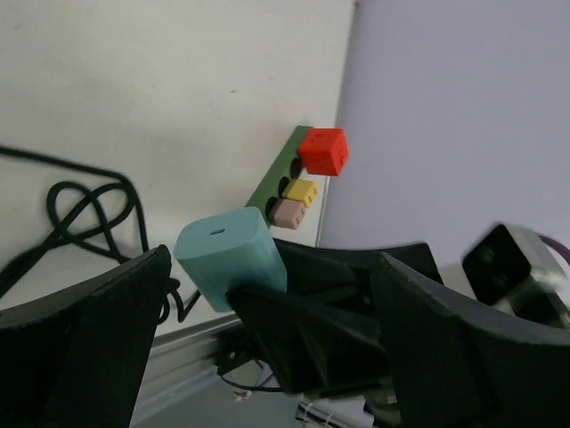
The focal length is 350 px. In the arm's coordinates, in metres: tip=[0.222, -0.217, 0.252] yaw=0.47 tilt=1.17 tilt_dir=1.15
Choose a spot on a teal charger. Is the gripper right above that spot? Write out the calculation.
Teal charger: pixel (226, 251)
Going straight down, the gripper lands at: (251, 253)
Offset right in the picture ≈ -0.007 m
Offset up in the picture ≈ 0.002 m
Picture right, in the arm's axes = (cos(yaw), sin(yaw)) = (cos(0.47), sin(0.47)) = (0.892, 0.453)
Picture up, in the arm's axes = (-sin(yaw), cos(yaw)) = (-0.453, 0.892)
Move = offset right × picture right + offset up × picture up = -0.007 × (0.892, 0.453) + 0.002 × (-0.453, 0.892) = (-0.007, -0.001) m
New position = tip + move = (0.222, -0.217) + (-0.007, -0.001) = (0.215, -0.218) m
Length of the move = √((-0.007)² + (-0.001)²) = 0.007 m
Lined up (within 0.02 m)? 0.007 < 0.02, so yes
